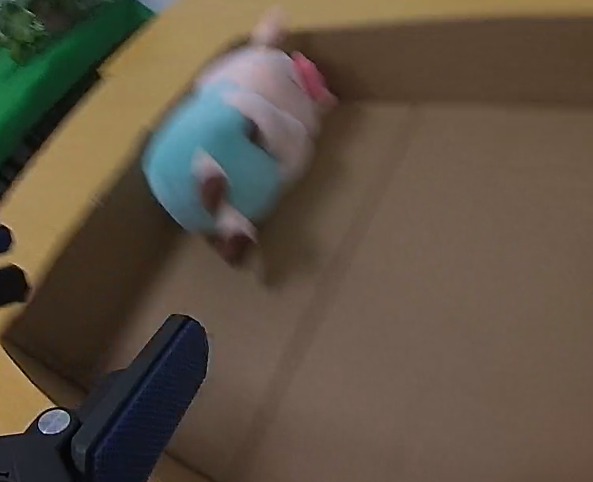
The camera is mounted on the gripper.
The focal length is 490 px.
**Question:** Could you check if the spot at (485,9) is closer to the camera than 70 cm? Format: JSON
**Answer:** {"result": true}

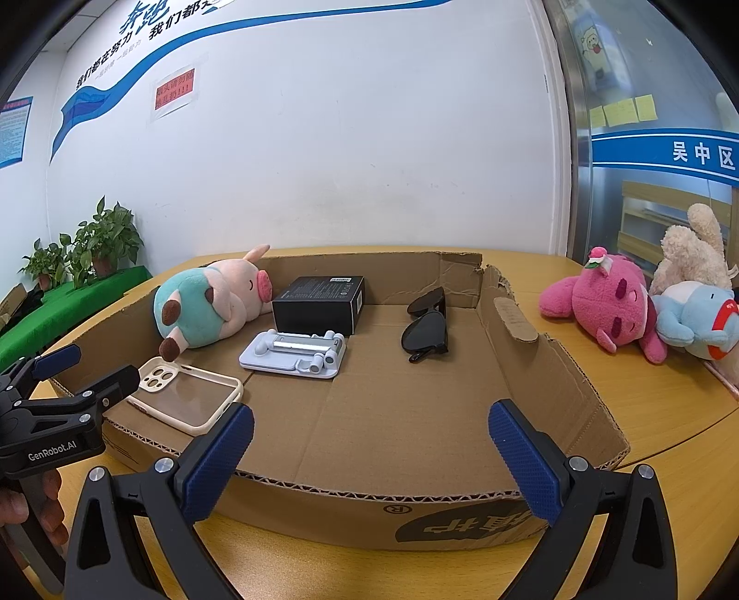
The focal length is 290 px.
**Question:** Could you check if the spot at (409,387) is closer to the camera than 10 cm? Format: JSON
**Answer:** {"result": false}

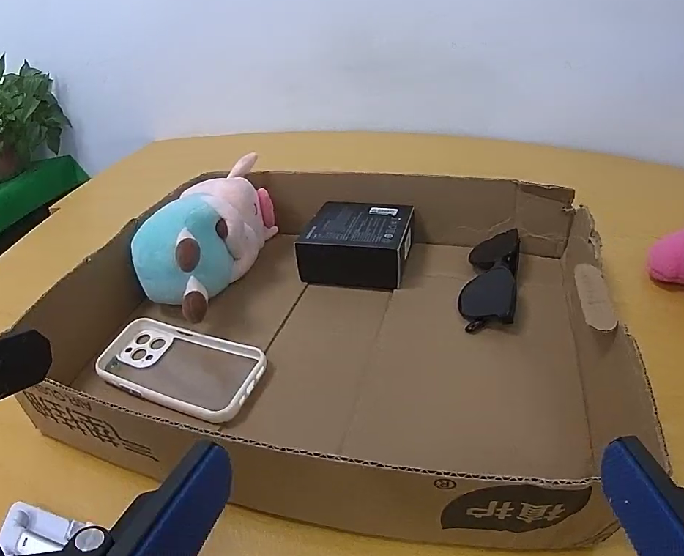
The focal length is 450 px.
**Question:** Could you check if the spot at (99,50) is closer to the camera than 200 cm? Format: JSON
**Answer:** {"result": true}

